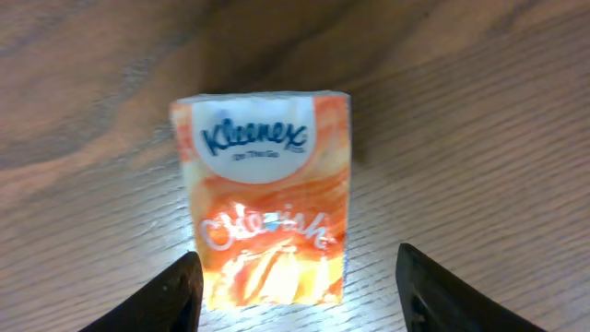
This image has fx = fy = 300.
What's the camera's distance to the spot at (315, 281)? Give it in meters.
Looks like 0.097 meters.
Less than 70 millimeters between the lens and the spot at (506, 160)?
no
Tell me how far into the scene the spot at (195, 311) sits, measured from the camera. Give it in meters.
About 0.090 meters.
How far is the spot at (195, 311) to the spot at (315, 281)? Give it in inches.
It's about 1.5 inches.
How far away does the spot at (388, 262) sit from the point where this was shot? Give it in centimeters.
I'd say 13.6 centimeters.
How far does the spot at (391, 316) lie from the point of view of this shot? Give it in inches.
Around 5.7 inches.
